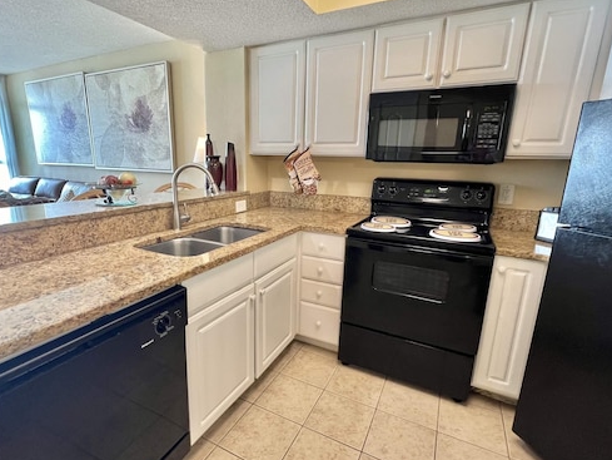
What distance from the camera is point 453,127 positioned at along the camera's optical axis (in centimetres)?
187

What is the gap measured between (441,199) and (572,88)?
813 millimetres

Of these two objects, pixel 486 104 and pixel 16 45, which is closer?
pixel 486 104

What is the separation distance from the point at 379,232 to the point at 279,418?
116cm

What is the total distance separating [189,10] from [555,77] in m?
1.97

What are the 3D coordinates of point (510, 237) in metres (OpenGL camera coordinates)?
(1.16, -0.05, -1.91)

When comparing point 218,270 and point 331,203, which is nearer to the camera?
point 218,270

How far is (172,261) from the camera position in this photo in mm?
1279

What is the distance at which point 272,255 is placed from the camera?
1.81 metres

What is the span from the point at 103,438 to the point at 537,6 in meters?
2.65

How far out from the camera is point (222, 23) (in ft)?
6.28

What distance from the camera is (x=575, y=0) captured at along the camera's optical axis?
1655 millimetres

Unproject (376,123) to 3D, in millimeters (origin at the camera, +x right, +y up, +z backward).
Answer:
(428, 672, -2043)

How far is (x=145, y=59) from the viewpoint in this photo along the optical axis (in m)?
3.43

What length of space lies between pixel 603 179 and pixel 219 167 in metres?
2.18

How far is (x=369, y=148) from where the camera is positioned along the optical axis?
208 cm

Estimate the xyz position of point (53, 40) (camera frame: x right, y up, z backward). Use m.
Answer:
(-2.81, 2.08, -3.28)

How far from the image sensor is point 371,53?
6.72ft

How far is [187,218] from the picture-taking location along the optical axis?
183cm

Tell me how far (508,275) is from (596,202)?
0.55 metres

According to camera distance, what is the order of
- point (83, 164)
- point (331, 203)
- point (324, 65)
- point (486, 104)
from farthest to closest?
point (83, 164) → point (331, 203) → point (324, 65) → point (486, 104)

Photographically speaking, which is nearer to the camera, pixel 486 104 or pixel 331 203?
pixel 486 104

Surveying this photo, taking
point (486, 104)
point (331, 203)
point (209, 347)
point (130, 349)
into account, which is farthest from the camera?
point (331, 203)
